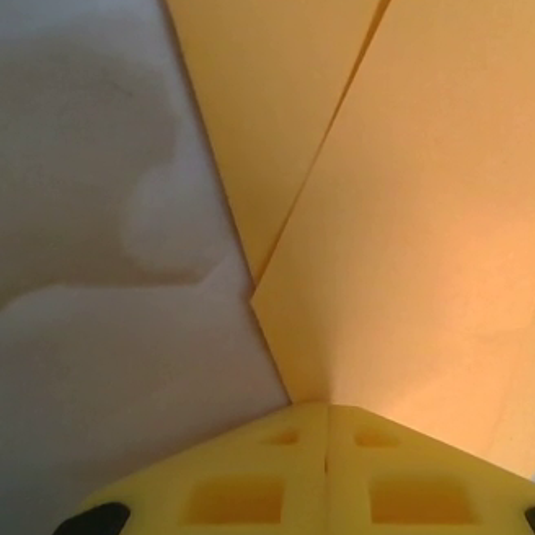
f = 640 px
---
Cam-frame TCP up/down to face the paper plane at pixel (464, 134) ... Up.
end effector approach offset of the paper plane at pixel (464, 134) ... 1.3 cm.
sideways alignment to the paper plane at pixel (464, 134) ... Right: 1.8 cm.
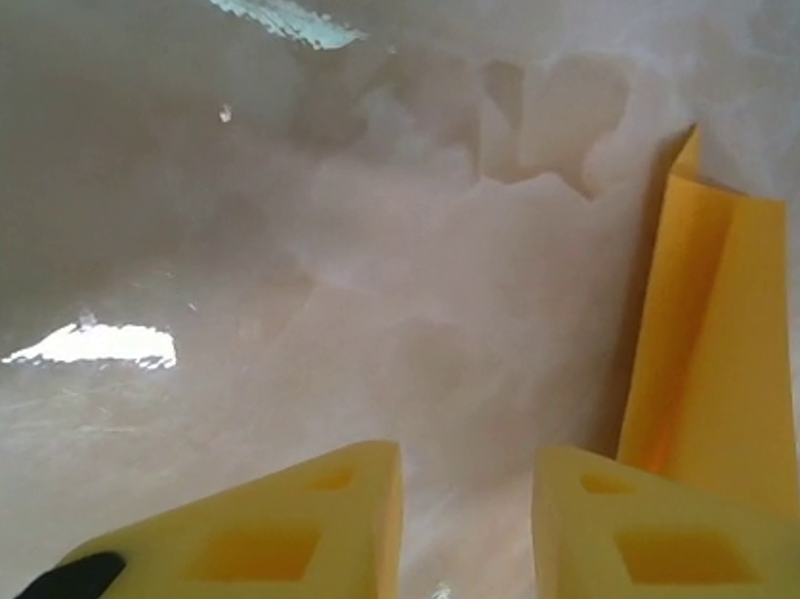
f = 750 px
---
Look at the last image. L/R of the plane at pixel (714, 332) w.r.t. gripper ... Right.
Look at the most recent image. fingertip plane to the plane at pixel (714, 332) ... 8.1 cm.
